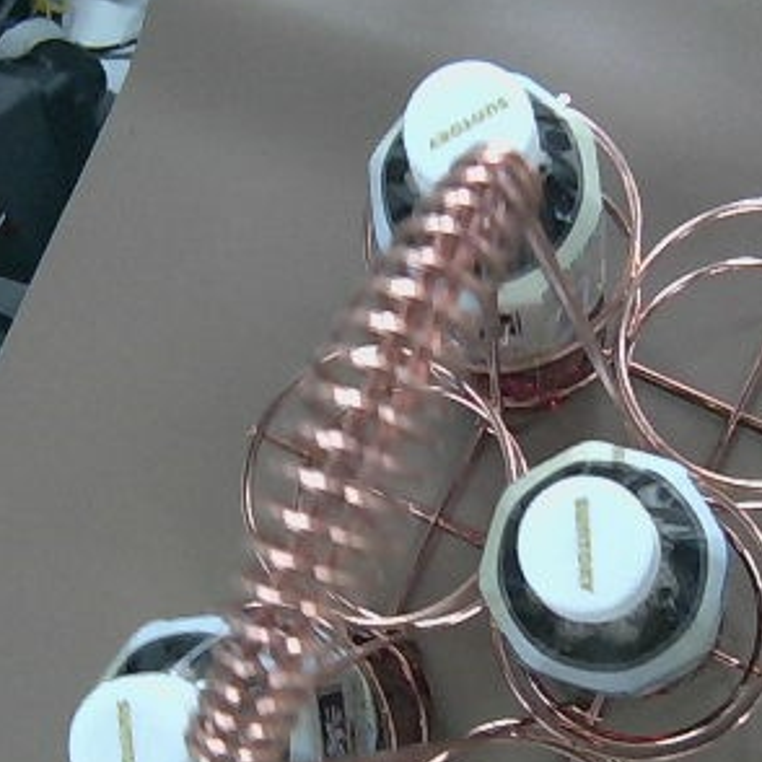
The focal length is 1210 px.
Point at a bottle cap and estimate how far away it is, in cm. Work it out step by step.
Location: (589, 545)
Edge pixels: (536, 497), (640, 602)
Size in pixels = sqrt((640 - 536)^2 + (602 - 497)^2) = 148 px
True size ≈ 3.2 cm
Distance from the camera = focal length * true size / size in pixels = 1210 * 3.2 / 148 = 26.2 cm
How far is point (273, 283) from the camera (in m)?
0.498
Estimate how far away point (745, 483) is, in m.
0.454
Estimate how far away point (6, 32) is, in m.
0.600
